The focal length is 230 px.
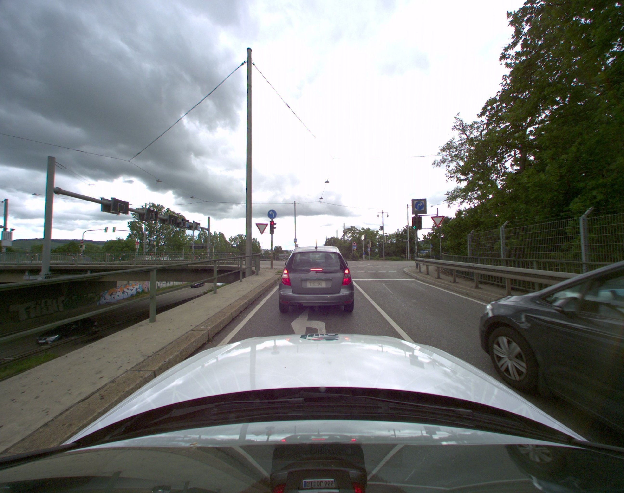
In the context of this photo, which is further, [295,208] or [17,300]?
[295,208]

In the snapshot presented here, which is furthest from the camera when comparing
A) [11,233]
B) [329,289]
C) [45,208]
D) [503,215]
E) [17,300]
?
[11,233]

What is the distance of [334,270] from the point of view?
5.19m

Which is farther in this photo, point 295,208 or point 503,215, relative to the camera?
point 295,208

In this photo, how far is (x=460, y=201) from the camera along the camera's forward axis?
18595mm

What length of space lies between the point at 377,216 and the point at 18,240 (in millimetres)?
58860

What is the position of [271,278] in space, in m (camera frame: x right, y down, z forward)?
(-1.97, 1.45, 10.32)

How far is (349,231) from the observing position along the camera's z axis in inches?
2924

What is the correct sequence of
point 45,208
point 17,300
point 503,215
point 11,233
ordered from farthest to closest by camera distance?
1. point 11,233
2. point 17,300
3. point 45,208
4. point 503,215

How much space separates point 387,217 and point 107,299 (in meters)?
45.2

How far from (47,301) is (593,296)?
45412mm

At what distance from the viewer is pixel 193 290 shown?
5276 centimetres

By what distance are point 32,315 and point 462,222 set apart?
46.9 meters

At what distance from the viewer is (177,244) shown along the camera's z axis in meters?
77.0

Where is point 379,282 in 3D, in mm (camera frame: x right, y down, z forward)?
(2676, 1577, 9841)

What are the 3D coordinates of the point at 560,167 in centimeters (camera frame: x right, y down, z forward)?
(884, -276, 846)

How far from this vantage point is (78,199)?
62.0ft

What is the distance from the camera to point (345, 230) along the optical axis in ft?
252

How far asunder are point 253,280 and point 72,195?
760 inches

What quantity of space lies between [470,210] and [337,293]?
637 inches

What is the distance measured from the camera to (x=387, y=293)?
7804 millimetres

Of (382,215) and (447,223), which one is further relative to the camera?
(382,215)

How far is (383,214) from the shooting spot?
29.5 meters
